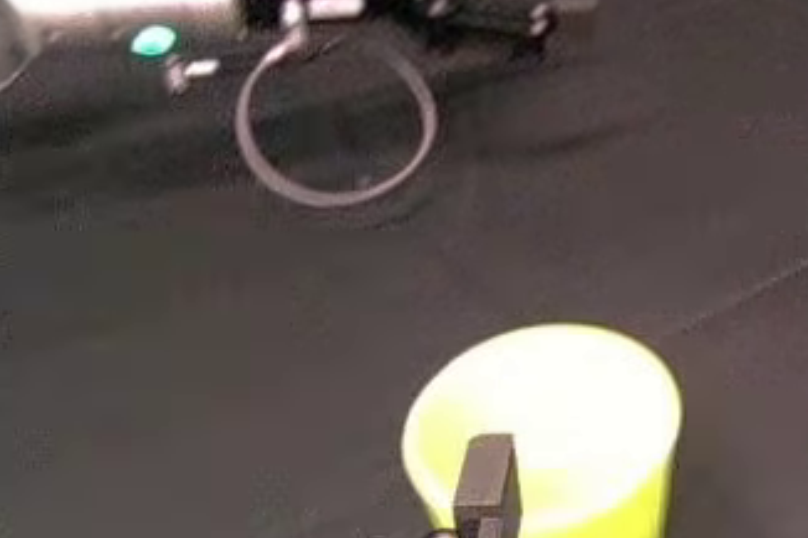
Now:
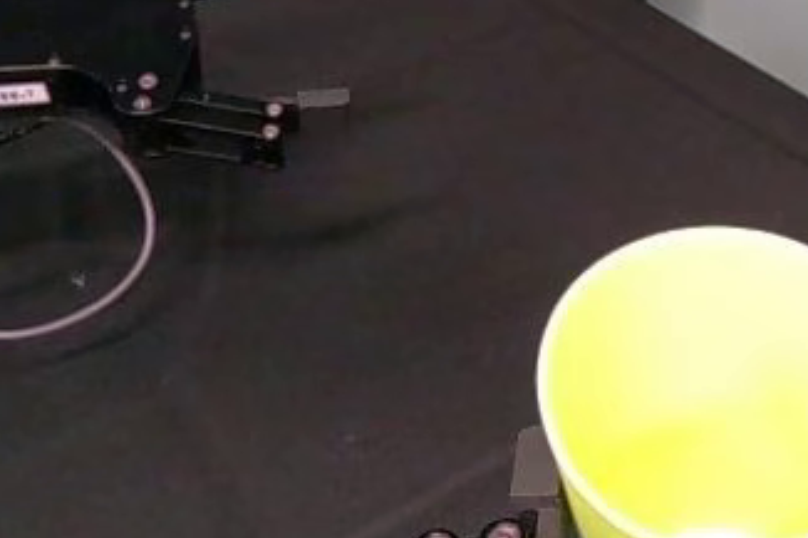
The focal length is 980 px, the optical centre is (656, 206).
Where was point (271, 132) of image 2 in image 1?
[537, 30]
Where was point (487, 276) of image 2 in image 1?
[702, 173]
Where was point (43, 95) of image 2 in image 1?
[356, 6]
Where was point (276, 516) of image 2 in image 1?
hidden
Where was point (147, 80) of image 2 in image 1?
out of view
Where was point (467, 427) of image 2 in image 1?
[705, 276]
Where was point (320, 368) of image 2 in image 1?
[574, 237]
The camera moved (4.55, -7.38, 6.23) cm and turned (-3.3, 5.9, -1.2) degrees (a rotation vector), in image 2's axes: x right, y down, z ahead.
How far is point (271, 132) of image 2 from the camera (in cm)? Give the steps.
In image 1: (537, 30)
Lens distortion: small
Corrected for the turn = (537, 30) rotated by (3.3, -5.9, 1.2) degrees = (435, -36)
Disparity in y = -36 - 132 = -168 px
Pixels from centre = -36 - 206 = -242 px
Depth = (focal length * move down - pixels from centre * move ahead) / disparity = (980 * (-7.38) - (-242) * 6.23) / (-168) = (-7232.4 - (-1507.66)) / (-168) = -5724.74 / (-168) = 34.1 cm
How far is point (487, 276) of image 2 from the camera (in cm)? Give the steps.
In image 1: (702, 173)
Lens distortion: small
Corrected for the turn = (702, 173) rotated by (3.3, -5.9, 1.2) degrees = (602, 116)
Disparity in y = 116 - 276 = -160 px
Pixels from centre = 116 - 206 = -90 px
Depth = (focal length * move down - pixels from centre * move ahead) / disparity = (980 * (-7.38) - (-90) * 6.23) / (-160) = (-7232.4 - (-560.7)) / (-160) = -6671.7 / (-160) = 41.7 cm
